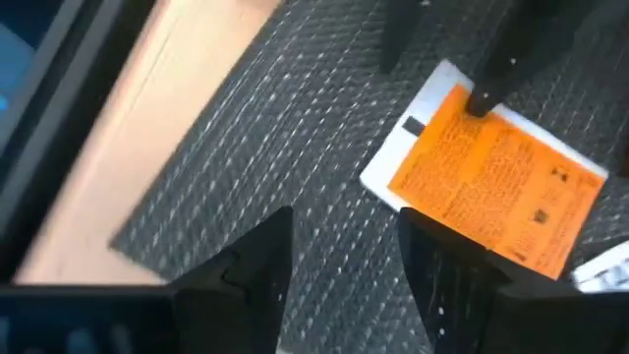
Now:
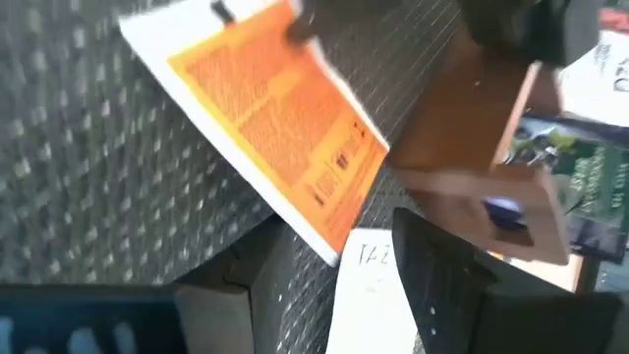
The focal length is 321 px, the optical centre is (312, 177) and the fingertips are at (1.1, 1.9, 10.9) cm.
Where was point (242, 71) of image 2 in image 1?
[437, 170]
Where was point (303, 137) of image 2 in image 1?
[497, 206]
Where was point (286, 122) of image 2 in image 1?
[479, 199]
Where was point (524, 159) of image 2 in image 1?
out of view
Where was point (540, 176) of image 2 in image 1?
out of view
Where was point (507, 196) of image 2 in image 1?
out of view
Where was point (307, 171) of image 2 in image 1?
[504, 235]
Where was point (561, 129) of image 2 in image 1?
out of view
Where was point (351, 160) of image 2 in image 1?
[551, 211]
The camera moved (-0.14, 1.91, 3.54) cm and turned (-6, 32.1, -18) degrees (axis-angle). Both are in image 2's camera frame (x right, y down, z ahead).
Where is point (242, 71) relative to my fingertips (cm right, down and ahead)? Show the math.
Same point in image 1: (437, 170)
Lens distortion: small
Without the rotation = (437, 170) rotated by (6, -32.1, 18) degrees = (255, 146)
Disparity in y = 146 - 71 = 75 px
Pixels from centre = 146 - 177 = -31 px
Depth = (focal length · move down - pixels from centre · move ahead) / disparity = (321 · 1.91 - (-31) · 3.54) / 75 = (613.11 - (-109.74)) / 75 = 722.85 / 75 = 9.6 cm
Right of the camera = (x - centre x) · depth / focal length = (242 - 312) · 9.6 / 321 = -2.1 cm
Down from the camera = (y - centre y) · depth / focal length = (71 - 177) · 9.6 / 321 = -3.2 cm
From the fingertips = (right, down, depth) - fingertips = (-2.1, -3.2, 9.6) - (1.1, 1.9, 10.9) = (-3.2, -5.1, -1.3) cm
Between the fingers? no
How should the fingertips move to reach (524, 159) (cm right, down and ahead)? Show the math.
Same point in image 1: out of view, so can't triangulate
Depth ≈ 15.8 cm
Right of the camera = (x - centre x) · depth / focal length = (524 - 312) · 15.8 / 321 = 10.4 cm
Down from the camera = (y - centre y) · depth / focal length = (159 - 177) · 15.8 / 321 = -0.9 cm
From the fingertips = (right, down, depth) - fingertips = (10.4, -0.9, 15.8) - (1.1, 1.9, 10.9) = (9.3, -2.8, 4.9) cm
Between the fingers? no
